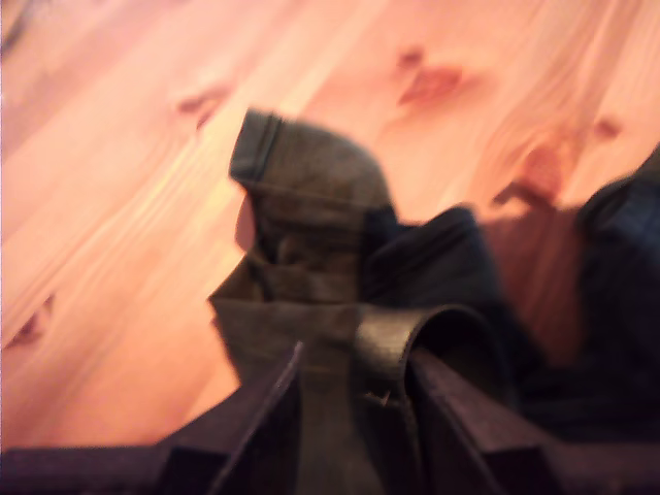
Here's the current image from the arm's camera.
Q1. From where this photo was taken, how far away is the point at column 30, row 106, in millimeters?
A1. 298

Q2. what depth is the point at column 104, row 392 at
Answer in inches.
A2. 7.5

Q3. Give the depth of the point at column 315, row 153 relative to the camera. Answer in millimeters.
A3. 209

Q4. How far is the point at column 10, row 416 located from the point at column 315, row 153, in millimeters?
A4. 168

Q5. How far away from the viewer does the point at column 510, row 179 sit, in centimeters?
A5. 21.8

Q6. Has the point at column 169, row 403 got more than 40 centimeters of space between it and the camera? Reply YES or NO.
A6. NO

